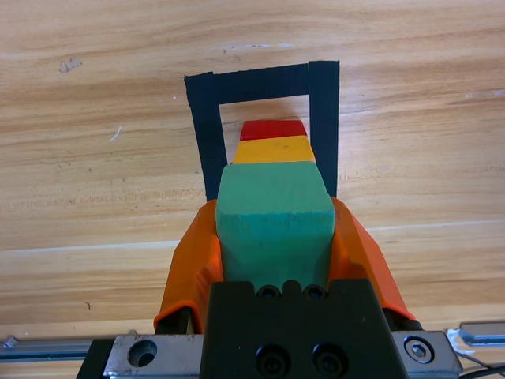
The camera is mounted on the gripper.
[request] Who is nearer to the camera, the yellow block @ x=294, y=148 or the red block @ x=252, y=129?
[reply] The yellow block.
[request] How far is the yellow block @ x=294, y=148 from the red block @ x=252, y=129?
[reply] 4.7 cm.
